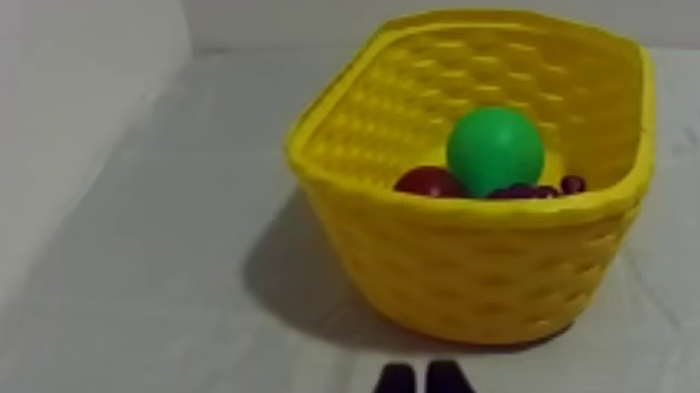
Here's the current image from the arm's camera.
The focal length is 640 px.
1. the basket, width
roughly 0.163 metres
2. what is distance of the green fruit to the camera
It's 0.386 metres away.
3. Estimate, in the real 3D scene, the distance from the green fruit near 494,144 to the basket near 479,269.
The distance is about 0.122 metres.
